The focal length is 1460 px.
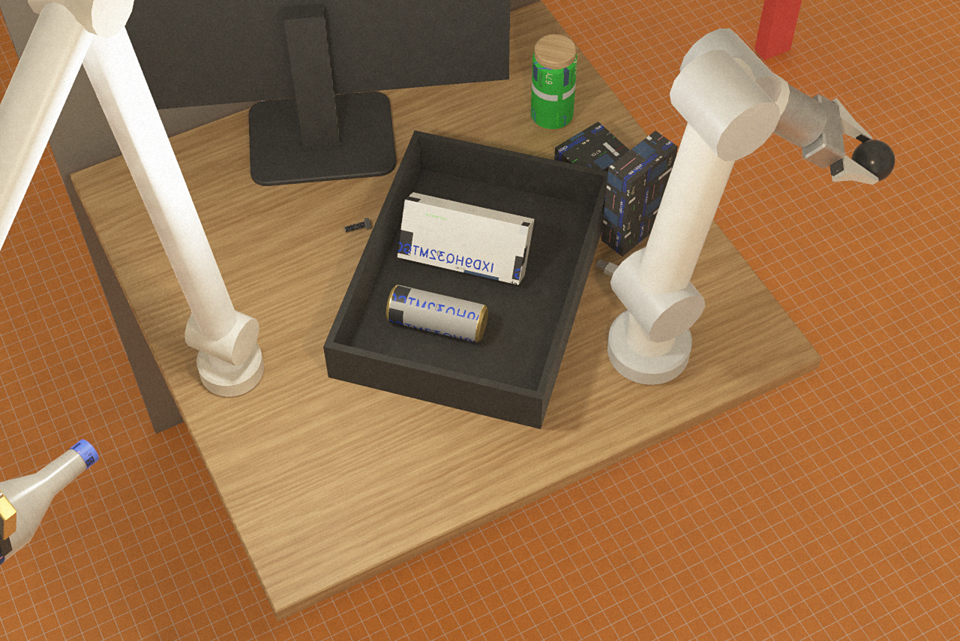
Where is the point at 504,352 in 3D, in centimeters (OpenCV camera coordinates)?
(3.4, 4.4, 201.9)

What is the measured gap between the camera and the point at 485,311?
2.005 metres

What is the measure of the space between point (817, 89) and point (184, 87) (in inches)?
69.48

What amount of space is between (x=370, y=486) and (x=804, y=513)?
45.37 inches

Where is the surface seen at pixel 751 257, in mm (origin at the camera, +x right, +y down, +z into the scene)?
(577, -133, 3111)

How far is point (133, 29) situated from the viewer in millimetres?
2020

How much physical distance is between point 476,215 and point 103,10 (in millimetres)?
782

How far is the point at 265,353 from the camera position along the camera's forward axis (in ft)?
6.640

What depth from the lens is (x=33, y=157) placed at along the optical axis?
1.353 m

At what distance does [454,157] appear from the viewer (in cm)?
216.7

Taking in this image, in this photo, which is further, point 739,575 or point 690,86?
point 739,575

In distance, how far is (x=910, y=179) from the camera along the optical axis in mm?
3233

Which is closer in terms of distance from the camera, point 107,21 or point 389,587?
point 107,21

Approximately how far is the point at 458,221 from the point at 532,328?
0.182m

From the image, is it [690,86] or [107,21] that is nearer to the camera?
[107,21]

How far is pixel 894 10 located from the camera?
353.9cm

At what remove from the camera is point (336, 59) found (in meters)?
2.110
